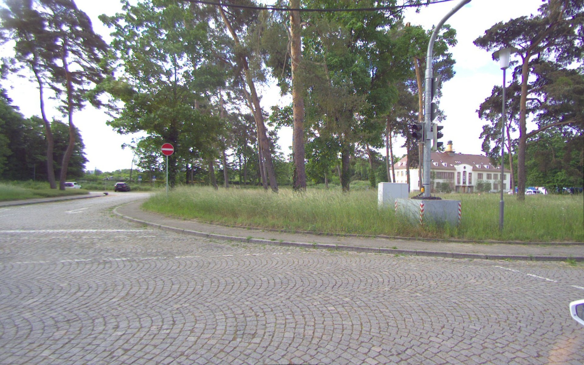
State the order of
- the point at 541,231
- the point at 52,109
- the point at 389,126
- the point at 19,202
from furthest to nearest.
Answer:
the point at 389,126
the point at 52,109
the point at 19,202
the point at 541,231

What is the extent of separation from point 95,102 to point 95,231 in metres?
23.8

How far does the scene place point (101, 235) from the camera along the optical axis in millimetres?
8599

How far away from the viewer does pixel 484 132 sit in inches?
2519

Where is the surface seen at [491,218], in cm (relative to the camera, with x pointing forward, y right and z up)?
(906, 596, -97)

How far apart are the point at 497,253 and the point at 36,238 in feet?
38.3

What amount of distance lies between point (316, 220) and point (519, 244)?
222 inches

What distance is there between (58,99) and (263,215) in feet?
121

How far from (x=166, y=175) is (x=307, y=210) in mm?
13414

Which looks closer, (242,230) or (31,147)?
(242,230)

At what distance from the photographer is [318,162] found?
2414cm

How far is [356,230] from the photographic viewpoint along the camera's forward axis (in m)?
9.19

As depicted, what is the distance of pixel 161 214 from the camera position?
524 inches

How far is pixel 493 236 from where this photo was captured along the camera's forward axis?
28.1 ft

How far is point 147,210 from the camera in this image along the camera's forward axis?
14.8 meters

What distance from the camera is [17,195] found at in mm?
22041

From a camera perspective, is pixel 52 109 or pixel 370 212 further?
pixel 52 109

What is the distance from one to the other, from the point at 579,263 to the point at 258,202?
363 inches

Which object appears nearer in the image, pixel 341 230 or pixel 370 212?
pixel 341 230

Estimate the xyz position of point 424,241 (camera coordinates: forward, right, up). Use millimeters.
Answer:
(8289, 3611, -1502)

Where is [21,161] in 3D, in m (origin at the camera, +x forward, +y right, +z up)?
(71.44, -65.11, 5.33)

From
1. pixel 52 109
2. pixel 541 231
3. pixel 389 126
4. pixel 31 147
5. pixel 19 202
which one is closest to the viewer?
pixel 541 231

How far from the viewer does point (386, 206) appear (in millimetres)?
10089
